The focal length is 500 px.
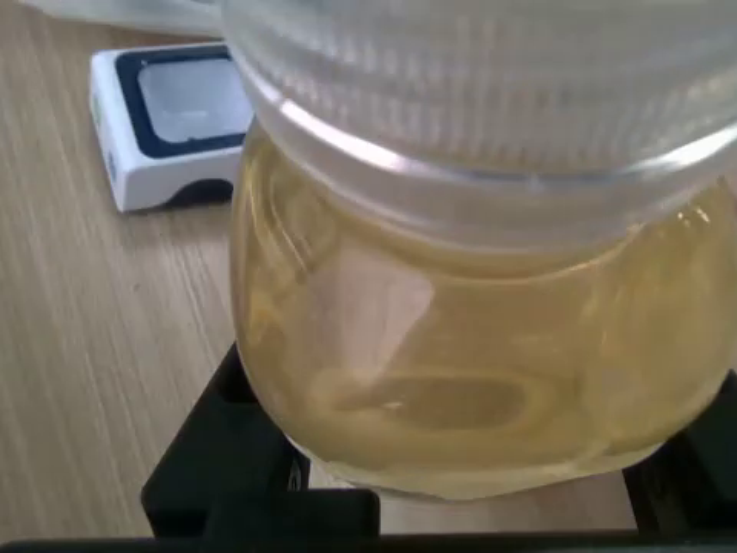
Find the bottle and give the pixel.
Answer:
[482, 354]

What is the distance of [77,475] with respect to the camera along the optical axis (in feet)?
0.96

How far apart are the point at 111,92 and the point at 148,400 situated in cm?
20.0

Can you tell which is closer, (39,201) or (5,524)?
(5,524)

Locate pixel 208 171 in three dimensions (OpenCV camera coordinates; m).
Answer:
(-0.106, -0.070, 0.342)

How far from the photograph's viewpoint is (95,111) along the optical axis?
36.7cm

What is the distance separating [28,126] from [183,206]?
119 millimetres

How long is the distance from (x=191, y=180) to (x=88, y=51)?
0.536 ft

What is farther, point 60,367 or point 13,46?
point 13,46

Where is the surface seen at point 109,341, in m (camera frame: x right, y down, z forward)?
(-0.163, 0.042, 0.329)

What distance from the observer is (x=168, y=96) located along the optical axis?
346mm

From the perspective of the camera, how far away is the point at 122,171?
1.064 ft

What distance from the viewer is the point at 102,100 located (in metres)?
0.34

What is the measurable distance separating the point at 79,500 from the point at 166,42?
338 millimetres

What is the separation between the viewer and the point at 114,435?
30.9 centimetres

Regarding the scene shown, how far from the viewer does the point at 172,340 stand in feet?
1.13

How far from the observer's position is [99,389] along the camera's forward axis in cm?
31.6
